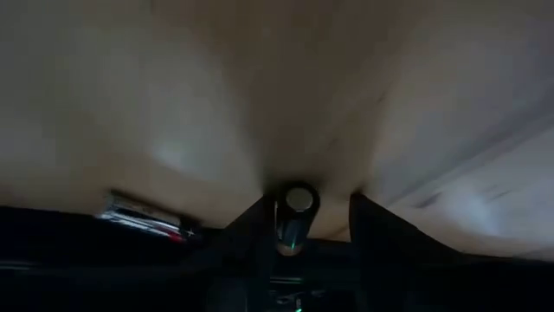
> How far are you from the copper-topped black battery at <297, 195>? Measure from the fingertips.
It's 17 millimetres.
